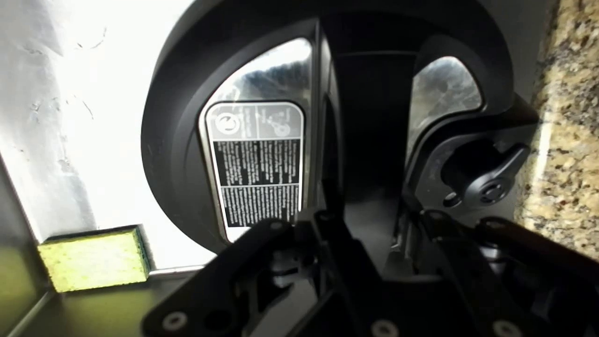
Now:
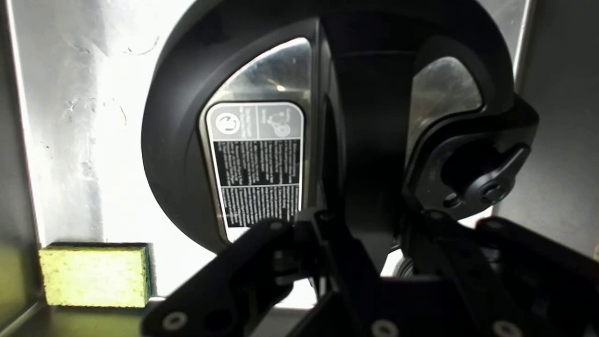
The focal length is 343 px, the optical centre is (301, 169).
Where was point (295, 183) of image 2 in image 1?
moved
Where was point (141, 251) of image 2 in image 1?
[133, 232]
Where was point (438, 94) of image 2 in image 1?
moved
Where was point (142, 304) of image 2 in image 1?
[143, 278]
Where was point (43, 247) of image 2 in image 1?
[40, 243]
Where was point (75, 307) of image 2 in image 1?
[83, 291]
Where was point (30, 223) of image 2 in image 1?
[23, 223]
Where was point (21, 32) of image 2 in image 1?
out of view
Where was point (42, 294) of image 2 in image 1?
[50, 284]
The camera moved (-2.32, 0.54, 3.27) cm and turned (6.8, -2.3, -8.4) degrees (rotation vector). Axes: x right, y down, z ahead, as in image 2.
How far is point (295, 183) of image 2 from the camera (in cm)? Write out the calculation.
Match in image 1: it moved, so can't triangulate
Estimated depth: about 18.4 cm
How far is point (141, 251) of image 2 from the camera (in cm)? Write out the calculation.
Match in image 1: (133, 232)
Lens distortion: small
With the camera's turn undone = (133, 232) rotated by (-6.8, 2.3, 8.4) degrees = (135, 249)
Disparity in x = 135 - 141 = -6 px, too small to triangulate
Estimated depth: about 39.7 cm
